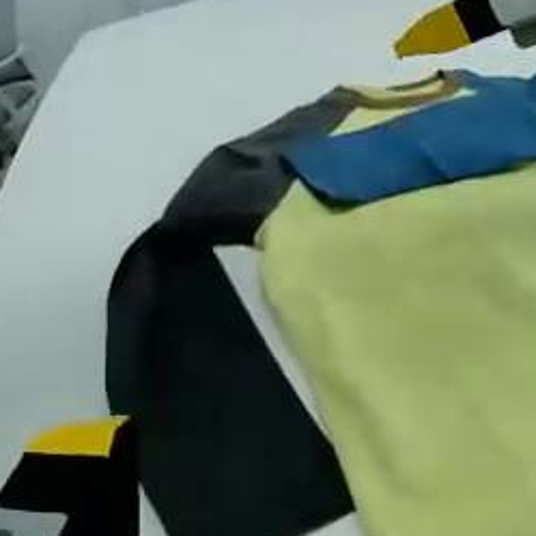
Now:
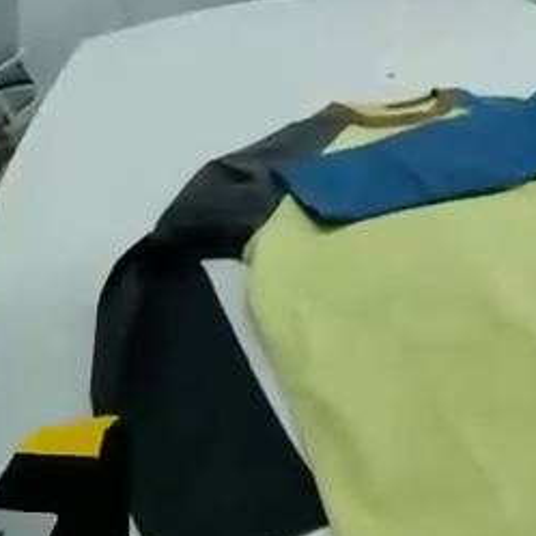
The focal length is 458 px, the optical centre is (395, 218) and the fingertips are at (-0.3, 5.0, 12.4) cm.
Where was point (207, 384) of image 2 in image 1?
[225, 372]
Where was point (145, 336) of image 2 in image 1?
[161, 325]
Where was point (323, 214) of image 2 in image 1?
[334, 197]
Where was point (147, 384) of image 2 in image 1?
[166, 373]
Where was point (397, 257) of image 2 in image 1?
[410, 238]
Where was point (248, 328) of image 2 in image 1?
[265, 314]
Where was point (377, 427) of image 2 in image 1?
[401, 410]
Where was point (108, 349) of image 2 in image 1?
[123, 339]
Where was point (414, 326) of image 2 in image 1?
[431, 307]
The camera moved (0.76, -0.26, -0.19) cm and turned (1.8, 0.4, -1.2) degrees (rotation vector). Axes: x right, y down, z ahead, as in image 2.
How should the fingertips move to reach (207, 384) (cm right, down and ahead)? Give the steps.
Match in image 1: (225, 372)
Lens distortion: too large to triangulate
Depth by eye ≈ 21.4 cm
Right of the camera ≈ -9.9 cm
Down from the camera ≈ 8.7 cm
From the fingertips = (right, down, depth) - fingertips = (-9.9, 8.7, 21.4) - (-0.3, 5.0, 12.4) = (-9.6, 3.7, 9.0) cm
Between the fingers? no
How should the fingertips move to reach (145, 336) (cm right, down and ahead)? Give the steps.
Match in image 1: (161, 325)
Lens distortion: too large to triangulate
Depth by eye ≈ 22.8 cm
Right of the camera ≈ -14.4 cm
Down from the camera ≈ 6.8 cm
From the fingertips = (right, down, depth) - fingertips = (-14.4, 6.8, 22.8) - (-0.3, 5.0, 12.4) = (-14.1, 1.8, 10.4) cm
Between the fingers? no
